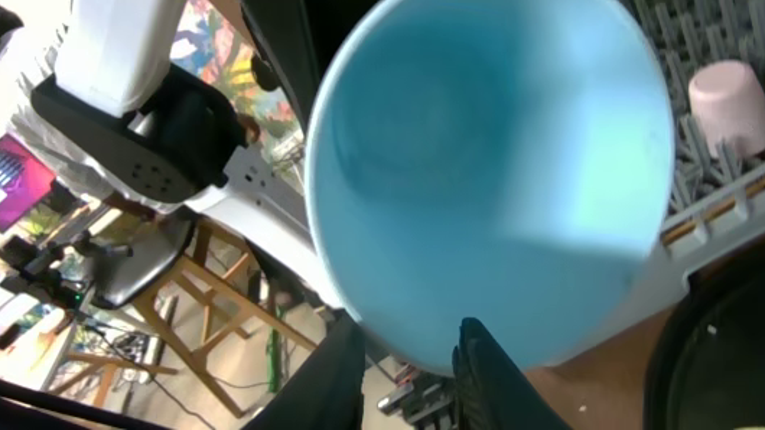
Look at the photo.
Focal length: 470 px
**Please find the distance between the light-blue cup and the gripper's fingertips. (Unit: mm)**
75 mm

